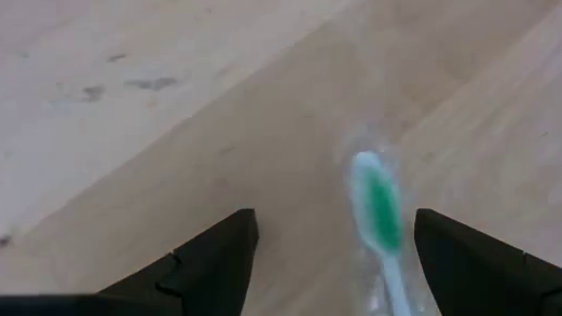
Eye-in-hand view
camera-to-spot at 491,206 distance - 4.7 inches
camera-to-spot at 389,270 distance - 4.5 inches
camera-to-spot at 321,141 distance - 4.6 inches
